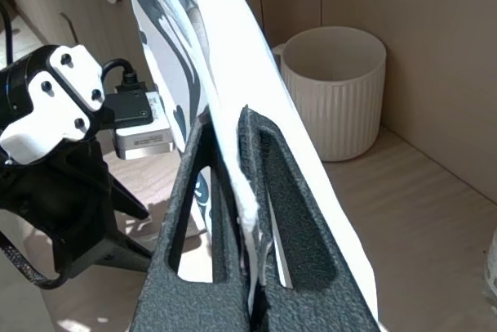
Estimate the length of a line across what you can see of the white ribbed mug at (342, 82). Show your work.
Actual size ≈ 12.0 cm
Opposite edges: (317, 28), (371, 144)
Size in pixels = √((371 − 317)² + (144 − 28)²) = 128 px
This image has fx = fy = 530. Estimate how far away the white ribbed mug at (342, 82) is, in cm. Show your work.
Depth = focal length × actual size / size in pixels = 530 × 12.0 / 128 = 49.7 cm
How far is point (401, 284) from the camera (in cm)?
39.2
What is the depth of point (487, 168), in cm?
42.4
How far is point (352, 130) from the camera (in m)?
0.470
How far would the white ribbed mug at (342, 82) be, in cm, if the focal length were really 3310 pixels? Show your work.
Depth = focal length × actual size / size in pixels = 3310 × 12.0 / 128 = 310.3 cm
